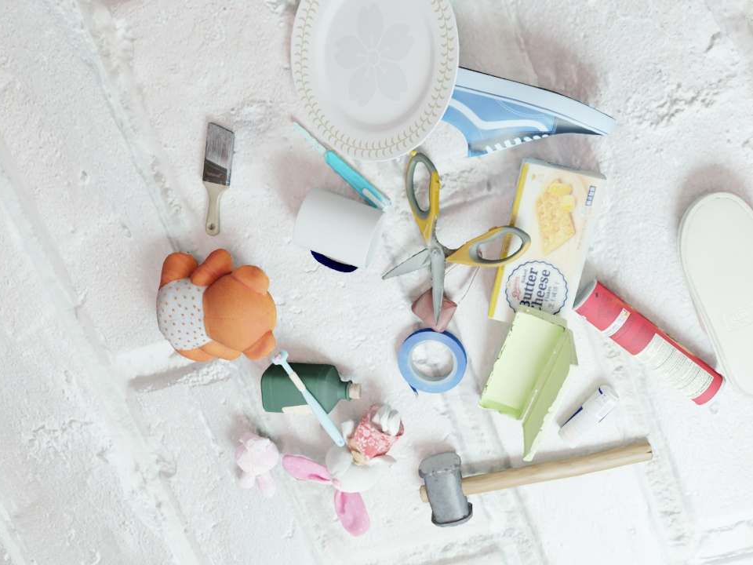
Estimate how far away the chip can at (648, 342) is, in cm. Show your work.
Opposite edges: (579, 291), (715, 395)
True size across the line of sight: about 22.1 cm
Size in the image = sqrt((715 - 579)^2 + (395 - 291)^2) = 171 px
Focal length: about 720 px
Distance = focal length * true size / size in the image = 720 * 22.1 / 171 = 93.1 cm
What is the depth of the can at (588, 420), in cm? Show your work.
Opposite edges: (613, 390), (564, 442)
True size across the line of sight: about 9.7 cm
Size in the image = sqrt((613 - 564)^2 + (442 - 390)^2) = 71 px
Distance = focal length * true size / size in the image = 720 * 9.7 / 71 = 98.4 cm
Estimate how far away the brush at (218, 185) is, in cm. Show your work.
Opposite edges: (221, 125), (210, 235)
True size across the line of sight: about 14.7 cm
Size in the image = sqrt((221 - 210)^2 + (235 - 125)^2) = 111 px
Distance = focal length * true size / size in the image = 720 * 14.7 / 111 = 95.4 cm
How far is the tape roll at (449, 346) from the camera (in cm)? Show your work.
Opposite edges: (397, 360), (467, 360)
True size across the line of sight: about 9.6 cm
Size in the image = 467 - 397 = 70 px
Distance = focal length * true size / size in the image = 720 * 9.6 / 70 = 98.7 cm
